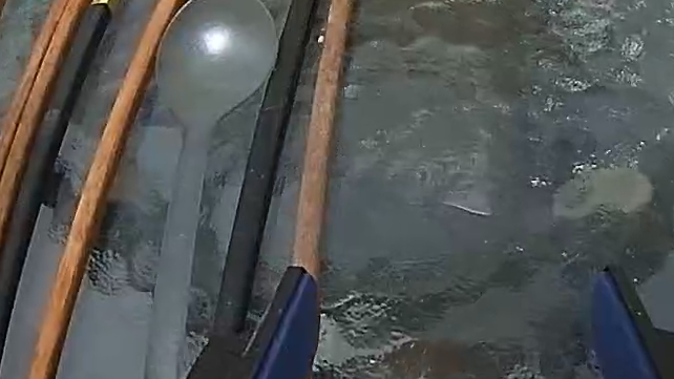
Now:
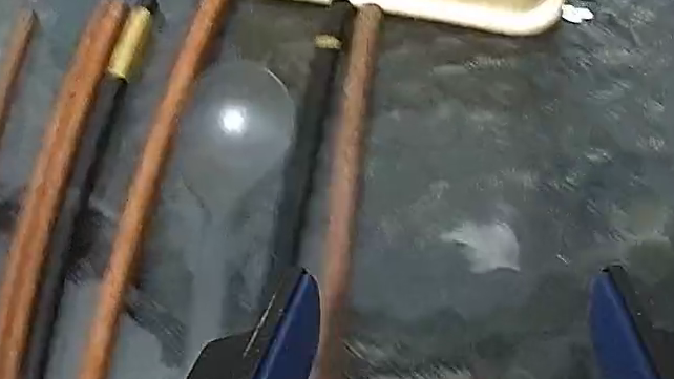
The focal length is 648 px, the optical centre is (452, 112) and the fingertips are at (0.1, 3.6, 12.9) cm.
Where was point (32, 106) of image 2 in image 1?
[14, 37]
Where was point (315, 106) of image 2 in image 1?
[297, 33]
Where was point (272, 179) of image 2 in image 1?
[252, 100]
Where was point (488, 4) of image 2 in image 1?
out of view
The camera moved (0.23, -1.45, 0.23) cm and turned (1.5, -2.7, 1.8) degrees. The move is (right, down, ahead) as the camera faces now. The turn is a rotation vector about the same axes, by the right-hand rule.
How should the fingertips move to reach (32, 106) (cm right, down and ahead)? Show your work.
Match in image 1: (14, 37)
Lens distortion: too large to triangulate
Depth ≈ 19.4 cm
Right of the camera ≈ -14.9 cm
Down from the camera ≈ -0.2 cm
From the fingertips = (right, down, depth) − fingertips = (-14.9, -0.2, 19.4) − (0.1, 3.6, 12.9) = (-15.0, -3.8, 6.5) cm
Between the fingers? no
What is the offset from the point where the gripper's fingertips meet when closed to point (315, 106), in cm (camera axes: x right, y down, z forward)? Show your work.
Match in image 1: (297, 33)
Lens distortion: small
Without the rotation = (297, 33) rotated by (-1.5, 2.7, -1.8) degrees = (327, 55)
Disparity in y = 55 − 106 = -51 px
Pixels from centre = 55 − 112 = -57 px
Depth = (focal length × move down − pixels from centre × move ahead) / disparity = (648 × (-1.45) − (-57) × 0.23) / (-51) = (-939.6 − (-13.11)) / (-51) = -926.49 / (-51) = 18.2 cm
Right of the camera = (x − centre x) × depth / focal length = (315 − 452) × 18.2 / 648 = -3.8 cm
Down from the camera = (y − centre y) × depth / focal length = (106 − 112) × 18.2 / 648 = -0.2 cm
From the fingertips = (right, down, depth) − fingertips = (-3.8, -0.2, 18.2) − (0.1, 3.6, 12.9) = (-3.9, -3.8, 5.3) cm
Between the fingers? no
